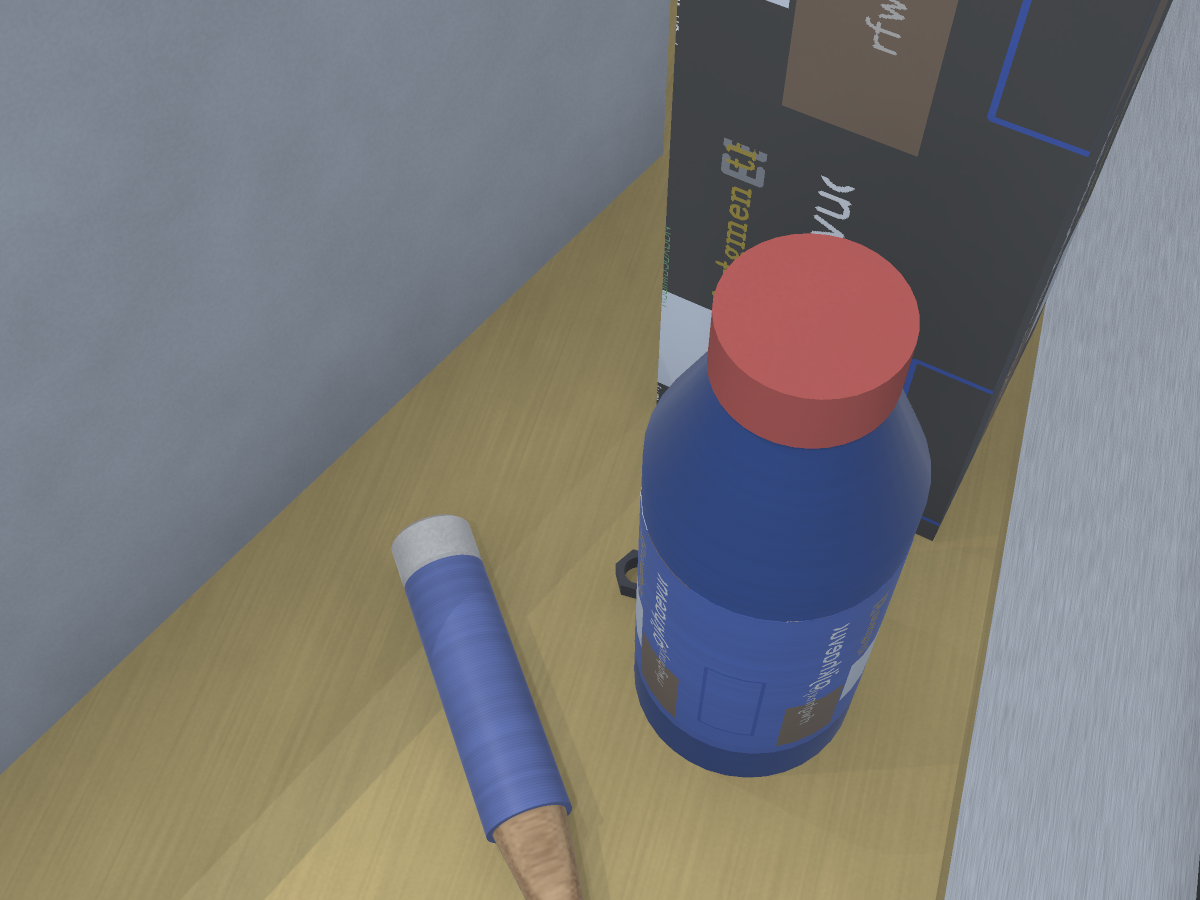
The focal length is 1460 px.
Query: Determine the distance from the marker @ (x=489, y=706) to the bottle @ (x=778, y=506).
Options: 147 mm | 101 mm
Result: 101 mm
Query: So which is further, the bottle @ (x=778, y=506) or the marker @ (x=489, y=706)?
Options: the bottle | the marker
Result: the marker
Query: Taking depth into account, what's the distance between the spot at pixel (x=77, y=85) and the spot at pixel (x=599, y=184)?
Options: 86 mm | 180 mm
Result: 180 mm
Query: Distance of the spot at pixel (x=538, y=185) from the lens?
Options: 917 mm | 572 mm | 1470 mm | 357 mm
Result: 357 mm
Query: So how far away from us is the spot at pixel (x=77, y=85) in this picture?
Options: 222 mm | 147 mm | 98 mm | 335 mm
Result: 222 mm
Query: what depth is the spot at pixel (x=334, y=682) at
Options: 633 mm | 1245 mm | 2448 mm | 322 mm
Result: 322 mm
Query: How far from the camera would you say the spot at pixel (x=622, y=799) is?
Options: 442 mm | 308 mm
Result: 308 mm
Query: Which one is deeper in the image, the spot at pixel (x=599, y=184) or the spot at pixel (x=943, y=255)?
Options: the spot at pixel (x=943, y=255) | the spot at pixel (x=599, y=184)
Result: the spot at pixel (x=599, y=184)
